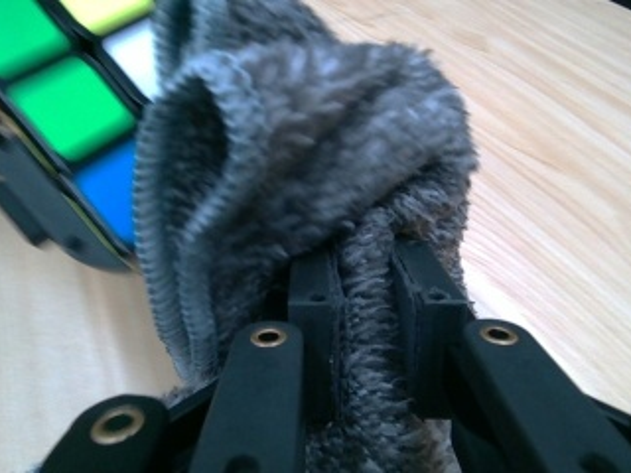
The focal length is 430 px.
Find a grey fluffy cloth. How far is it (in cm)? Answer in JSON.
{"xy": [304, 146], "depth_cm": 8.0}
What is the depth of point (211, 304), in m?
0.084
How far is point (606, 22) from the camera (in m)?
0.392
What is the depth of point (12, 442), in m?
0.159
